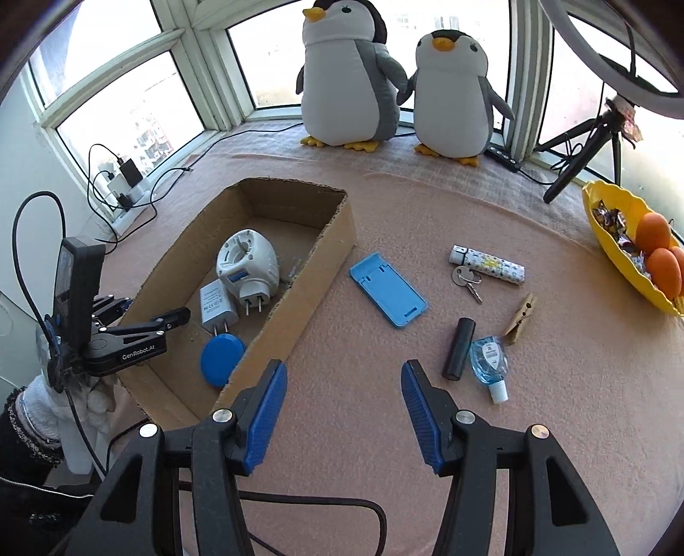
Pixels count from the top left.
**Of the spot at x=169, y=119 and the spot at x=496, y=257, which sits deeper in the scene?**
spot at x=169, y=119

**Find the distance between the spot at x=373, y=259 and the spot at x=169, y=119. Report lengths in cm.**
68.8

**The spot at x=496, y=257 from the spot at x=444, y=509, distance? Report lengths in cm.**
24.3

